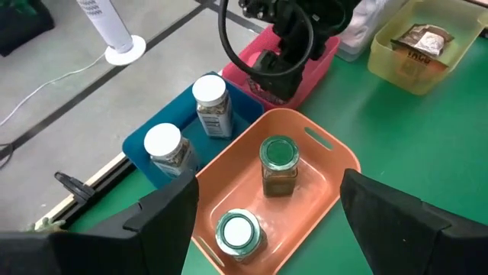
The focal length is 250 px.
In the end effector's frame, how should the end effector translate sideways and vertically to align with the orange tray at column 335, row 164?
Right 0.112 metres / down 0.091 metres.
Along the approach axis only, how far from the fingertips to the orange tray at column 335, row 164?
Approximately 0.210 metres.
